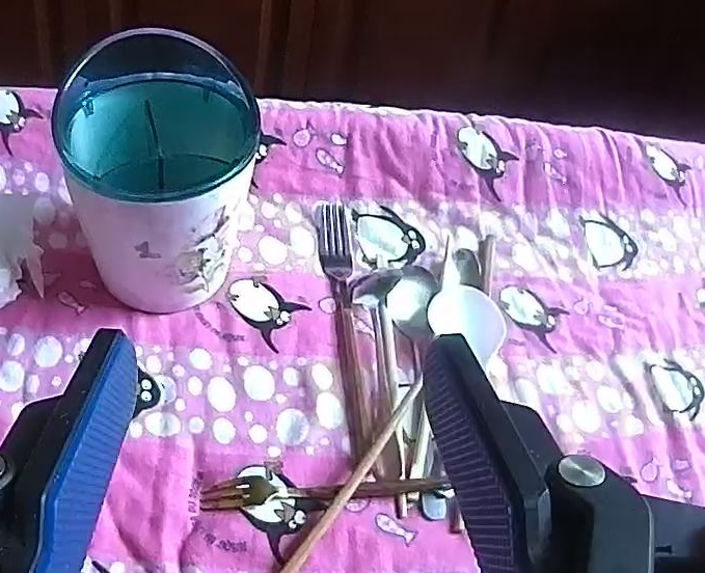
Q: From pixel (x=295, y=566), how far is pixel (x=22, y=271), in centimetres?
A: 26.1 centimetres
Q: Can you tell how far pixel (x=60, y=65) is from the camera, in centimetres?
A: 101.7 centimetres
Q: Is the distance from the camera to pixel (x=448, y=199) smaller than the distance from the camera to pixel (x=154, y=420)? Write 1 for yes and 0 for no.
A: 0
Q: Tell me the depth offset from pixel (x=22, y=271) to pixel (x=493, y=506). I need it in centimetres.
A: -29.9 centimetres
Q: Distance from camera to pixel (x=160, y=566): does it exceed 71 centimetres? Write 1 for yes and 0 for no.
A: 0
